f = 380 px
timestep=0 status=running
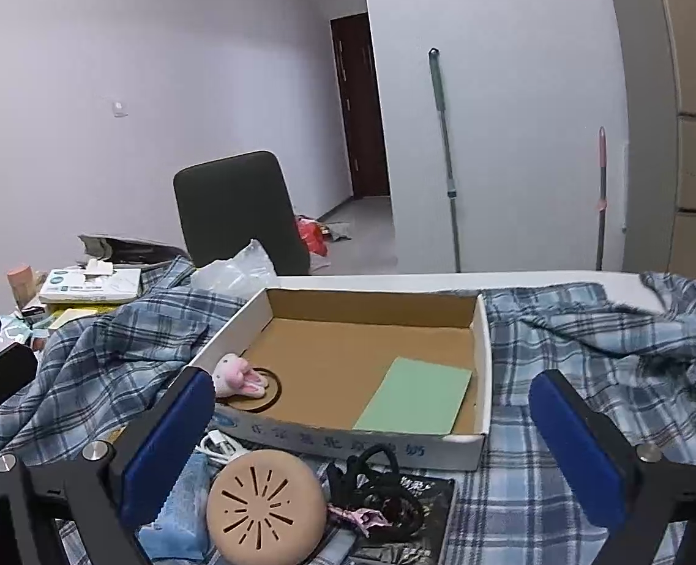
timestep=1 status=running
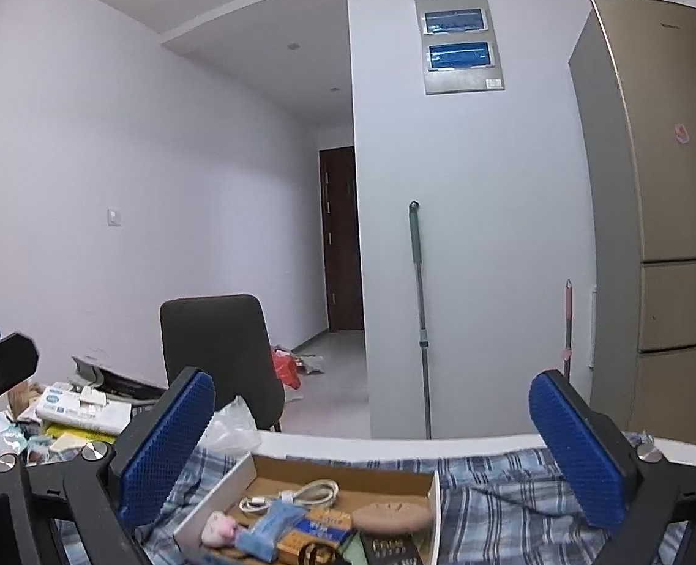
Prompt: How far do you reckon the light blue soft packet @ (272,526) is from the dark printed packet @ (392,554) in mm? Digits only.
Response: 123

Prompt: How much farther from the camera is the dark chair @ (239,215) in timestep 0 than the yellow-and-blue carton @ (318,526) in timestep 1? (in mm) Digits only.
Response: 779

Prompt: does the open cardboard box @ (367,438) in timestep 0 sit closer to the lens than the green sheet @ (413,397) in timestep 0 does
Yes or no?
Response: yes

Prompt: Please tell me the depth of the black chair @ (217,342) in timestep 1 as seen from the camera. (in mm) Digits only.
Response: 1142

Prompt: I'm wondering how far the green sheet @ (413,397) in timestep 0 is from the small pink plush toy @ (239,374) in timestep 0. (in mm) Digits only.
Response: 148

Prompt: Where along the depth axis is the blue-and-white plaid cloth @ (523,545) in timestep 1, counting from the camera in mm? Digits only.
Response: 283

